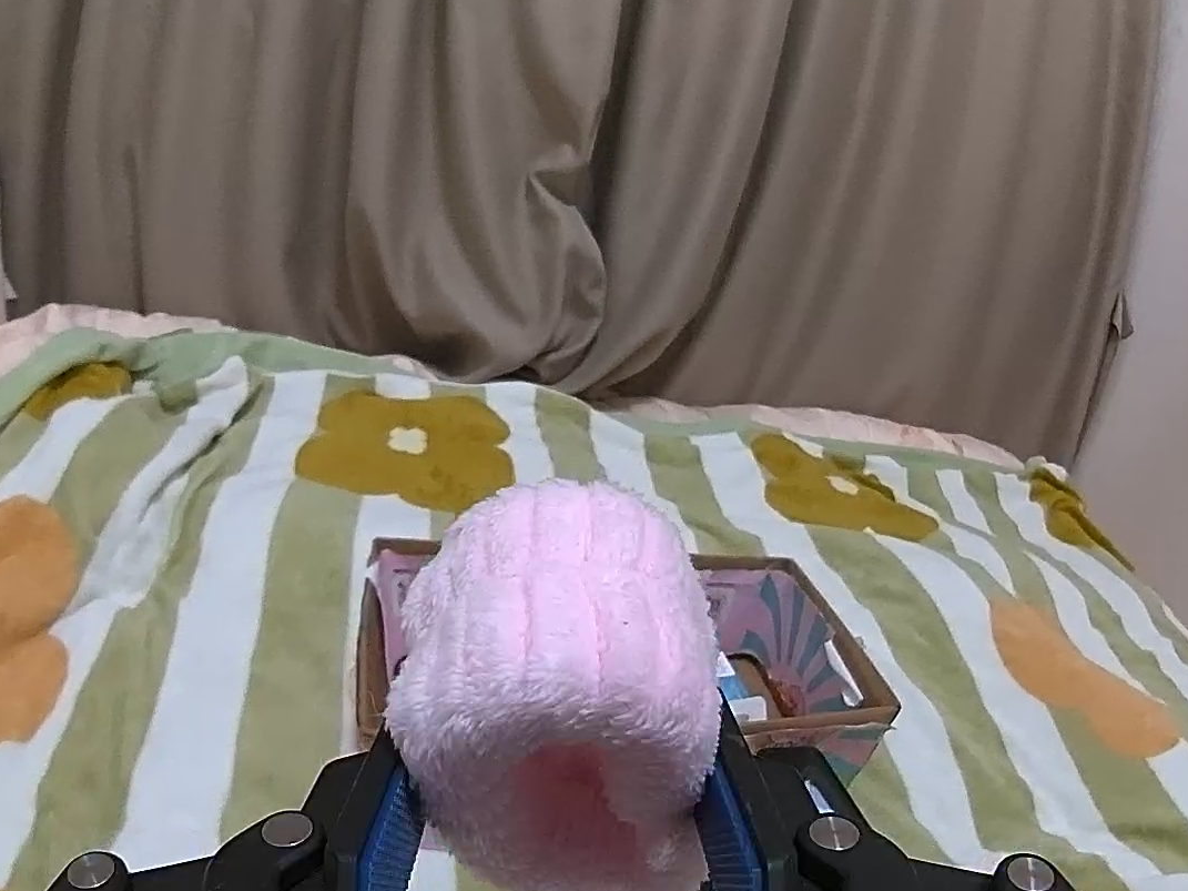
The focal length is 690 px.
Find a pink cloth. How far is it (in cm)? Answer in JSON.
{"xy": [551, 700], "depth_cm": 9.3}
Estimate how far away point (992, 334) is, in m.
1.058
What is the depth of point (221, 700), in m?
0.460
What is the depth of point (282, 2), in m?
0.720
